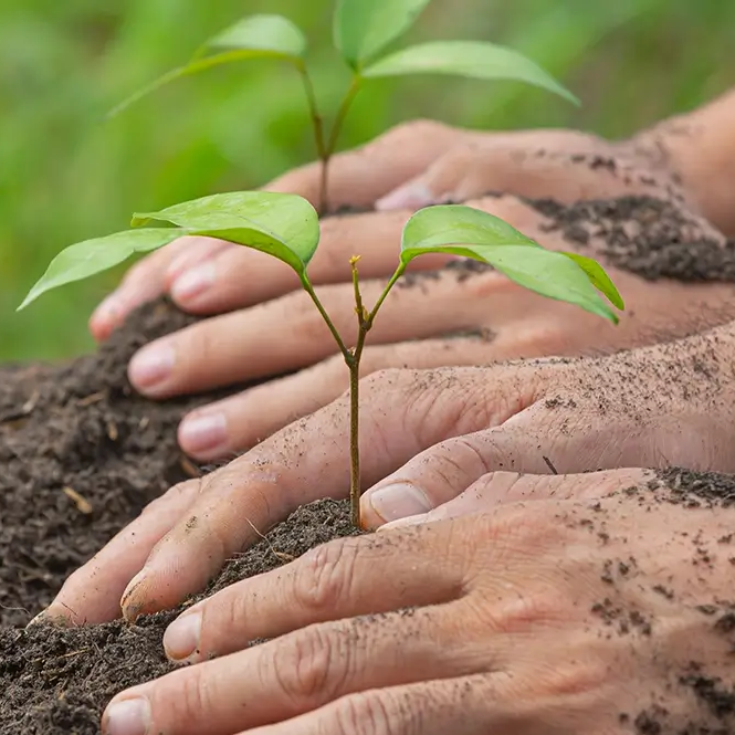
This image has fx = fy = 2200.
**Question:** How long is the young plant at [297, 251], measured along its longest visible side? (in inches) No need to be exact. Leave out the unit.
**Answer:** 5

**Question:** How far is the young plant at [297, 251] from where the picture was taken? (in inches) No need to be exact. Leave out the unit.
**Answer:** 20

